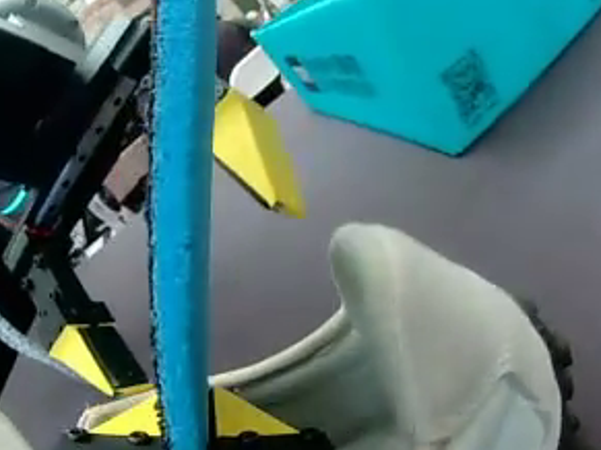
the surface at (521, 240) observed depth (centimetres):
22
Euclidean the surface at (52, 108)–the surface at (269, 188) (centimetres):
12
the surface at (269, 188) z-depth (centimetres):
12
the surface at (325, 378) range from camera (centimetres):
13
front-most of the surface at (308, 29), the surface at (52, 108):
surface at (52, 108)
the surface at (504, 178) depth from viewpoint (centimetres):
26
